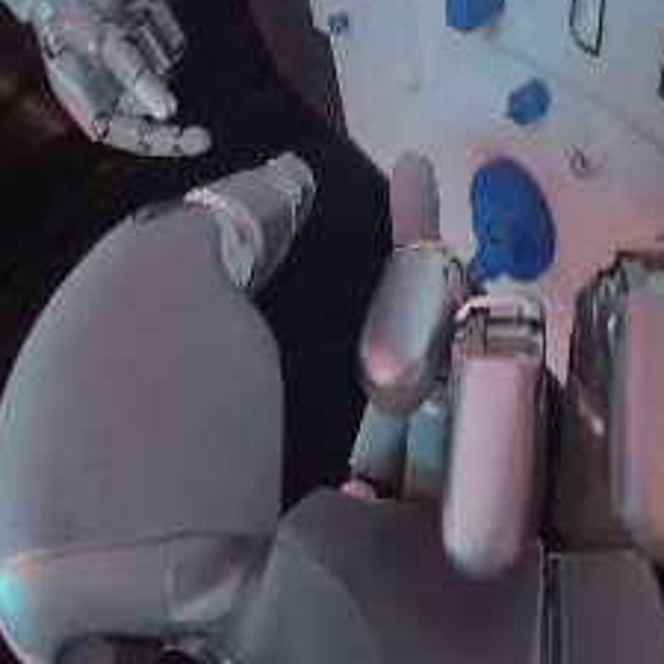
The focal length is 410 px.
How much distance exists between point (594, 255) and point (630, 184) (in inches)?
1.52

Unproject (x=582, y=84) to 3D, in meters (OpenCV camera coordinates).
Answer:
(0.096, -0.072, 0.123)

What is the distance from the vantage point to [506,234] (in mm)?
190

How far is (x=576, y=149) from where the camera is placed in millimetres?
143

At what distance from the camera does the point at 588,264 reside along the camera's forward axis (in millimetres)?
168

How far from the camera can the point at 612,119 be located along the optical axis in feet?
0.393

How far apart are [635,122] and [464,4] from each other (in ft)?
0.239

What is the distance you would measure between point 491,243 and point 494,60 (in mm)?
75

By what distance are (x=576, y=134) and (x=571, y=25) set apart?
0.123ft

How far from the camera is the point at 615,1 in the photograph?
0.093m

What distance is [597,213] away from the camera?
0.150 meters

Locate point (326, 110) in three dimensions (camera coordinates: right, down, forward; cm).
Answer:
(-0.5, -16.0, 34.3)

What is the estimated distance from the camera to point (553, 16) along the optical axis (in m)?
0.118

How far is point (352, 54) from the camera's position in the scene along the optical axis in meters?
0.260

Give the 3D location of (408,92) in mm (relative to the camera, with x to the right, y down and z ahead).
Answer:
(48, -117, 227)

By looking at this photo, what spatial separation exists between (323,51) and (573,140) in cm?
22.4

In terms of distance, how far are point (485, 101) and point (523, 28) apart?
0.145ft

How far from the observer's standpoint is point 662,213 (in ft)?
0.392
